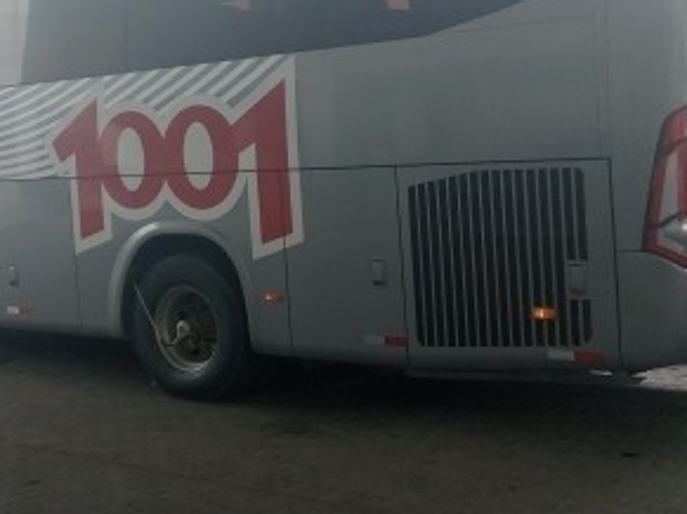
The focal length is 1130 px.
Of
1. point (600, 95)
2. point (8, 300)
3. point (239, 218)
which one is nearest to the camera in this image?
point (600, 95)

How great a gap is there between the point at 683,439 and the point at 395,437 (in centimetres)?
170

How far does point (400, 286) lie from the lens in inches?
281

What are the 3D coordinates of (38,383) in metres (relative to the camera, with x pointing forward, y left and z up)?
(8.99, 2.46, -1.03)

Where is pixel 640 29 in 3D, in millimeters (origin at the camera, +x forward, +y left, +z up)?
(6286, -1598, 1242)

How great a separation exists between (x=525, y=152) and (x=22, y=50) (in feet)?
14.1

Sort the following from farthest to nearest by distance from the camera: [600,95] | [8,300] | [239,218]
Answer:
1. [8,300]
2. [239,218]
3. [600,95]

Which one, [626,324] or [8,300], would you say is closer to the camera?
[626,324]

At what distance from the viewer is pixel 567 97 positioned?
6.51 m

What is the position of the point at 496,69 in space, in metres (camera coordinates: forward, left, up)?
(6.70, -0.89, 1.10)

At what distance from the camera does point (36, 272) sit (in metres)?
8.91

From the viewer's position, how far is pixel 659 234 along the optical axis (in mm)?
6380

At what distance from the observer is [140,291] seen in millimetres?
8383

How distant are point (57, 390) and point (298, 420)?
2189mm

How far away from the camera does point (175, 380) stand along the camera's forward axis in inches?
324

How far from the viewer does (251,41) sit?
7.61 m

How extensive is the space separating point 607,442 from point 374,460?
1470mm

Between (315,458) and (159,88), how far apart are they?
3.02m

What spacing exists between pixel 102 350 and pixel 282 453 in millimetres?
4265

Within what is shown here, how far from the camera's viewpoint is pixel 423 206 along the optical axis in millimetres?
7040

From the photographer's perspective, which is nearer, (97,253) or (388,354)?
(388,354)

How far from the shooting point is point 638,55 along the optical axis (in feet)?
20.7

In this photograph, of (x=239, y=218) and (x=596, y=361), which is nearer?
(x=596, y=361)
